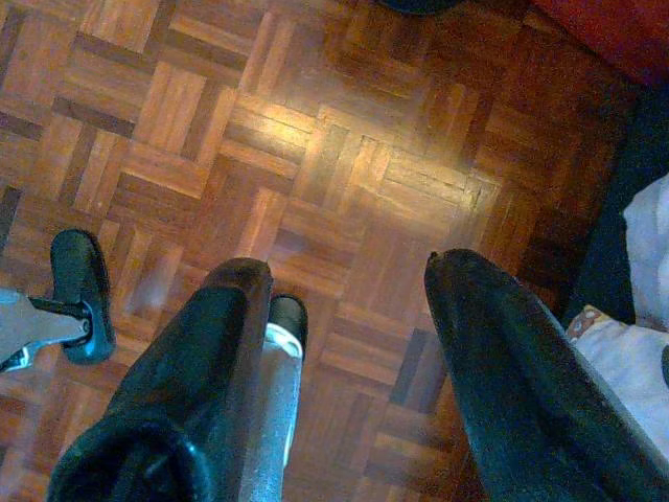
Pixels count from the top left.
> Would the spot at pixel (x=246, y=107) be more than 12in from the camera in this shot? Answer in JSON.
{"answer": true}
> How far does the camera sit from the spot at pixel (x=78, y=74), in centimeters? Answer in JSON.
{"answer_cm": 62.7}
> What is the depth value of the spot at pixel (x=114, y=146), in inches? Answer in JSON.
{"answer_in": 25.0}
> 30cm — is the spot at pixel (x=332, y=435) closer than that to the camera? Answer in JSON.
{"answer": false}
